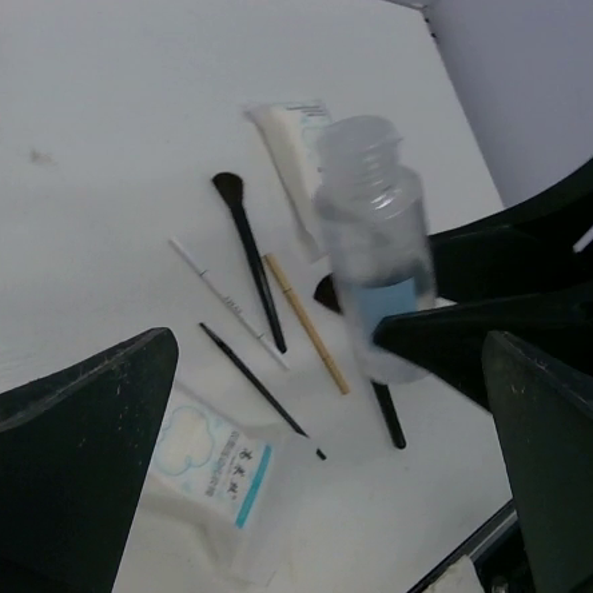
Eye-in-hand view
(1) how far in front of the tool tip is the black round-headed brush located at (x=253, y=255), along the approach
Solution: 238 mm
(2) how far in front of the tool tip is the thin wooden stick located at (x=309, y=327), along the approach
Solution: 197 mm
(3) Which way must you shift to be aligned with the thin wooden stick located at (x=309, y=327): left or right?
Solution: left
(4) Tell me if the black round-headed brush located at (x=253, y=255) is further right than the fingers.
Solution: no
